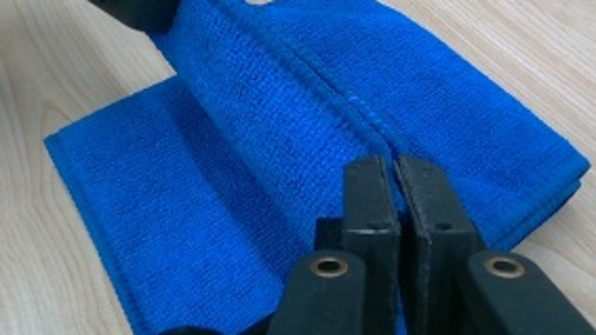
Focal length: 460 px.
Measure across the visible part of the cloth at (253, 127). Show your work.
True size ≈ 17.2 cm
Edges: (68, 187), (463, 60)
Size in the image = sqrt((463 - 68)^2 + (187 - 60)^2) = 415 px
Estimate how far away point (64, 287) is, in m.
0.164
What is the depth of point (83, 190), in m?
0.181
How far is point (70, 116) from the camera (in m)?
0.211
